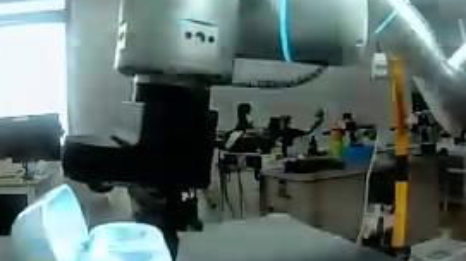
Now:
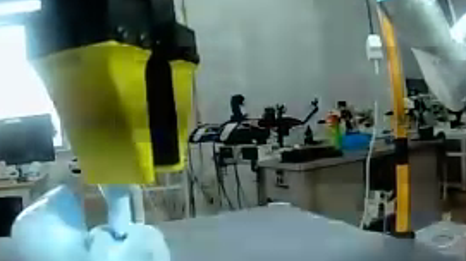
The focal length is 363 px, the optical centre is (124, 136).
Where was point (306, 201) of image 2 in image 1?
[308, 211]
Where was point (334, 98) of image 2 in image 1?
[339, 110]
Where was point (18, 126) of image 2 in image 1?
[25, 124]
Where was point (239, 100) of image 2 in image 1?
[246, 109]
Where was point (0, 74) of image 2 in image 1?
[10, 73]
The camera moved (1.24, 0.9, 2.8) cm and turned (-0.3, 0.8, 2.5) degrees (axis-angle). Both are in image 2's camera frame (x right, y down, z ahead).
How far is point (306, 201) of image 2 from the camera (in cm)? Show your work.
In image 1: (308, 211)
Lens distortion: too large to triangulate
Depth by eye ~ 140.6 cm
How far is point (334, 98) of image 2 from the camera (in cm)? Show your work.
In image 1: (339, 110)
Lens distortion: too large to triangulate
Depth by eye ~ 283.3 cm
